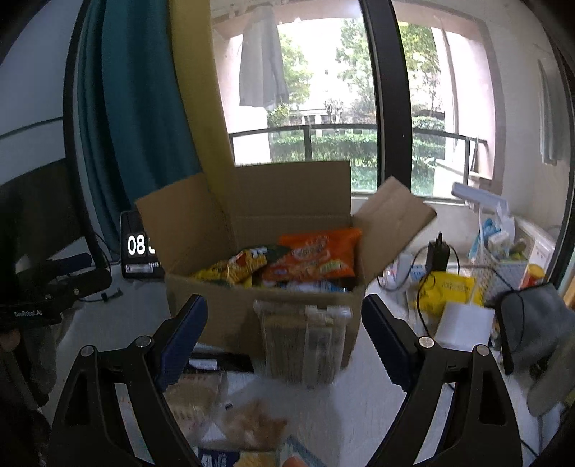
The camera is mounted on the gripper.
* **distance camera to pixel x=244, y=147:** 79 inches.
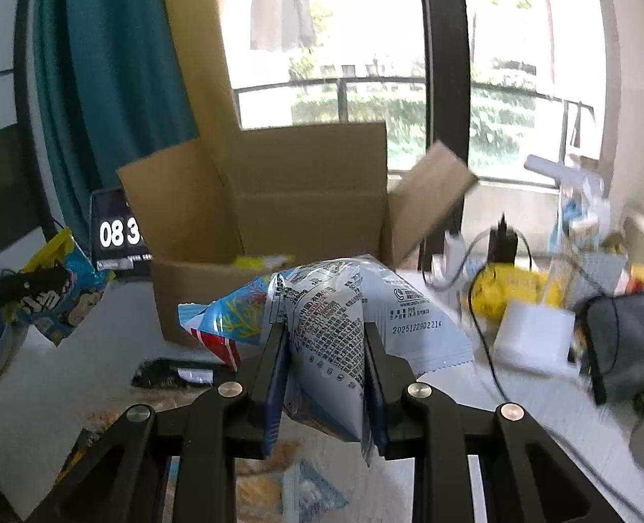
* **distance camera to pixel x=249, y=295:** 5 inches.
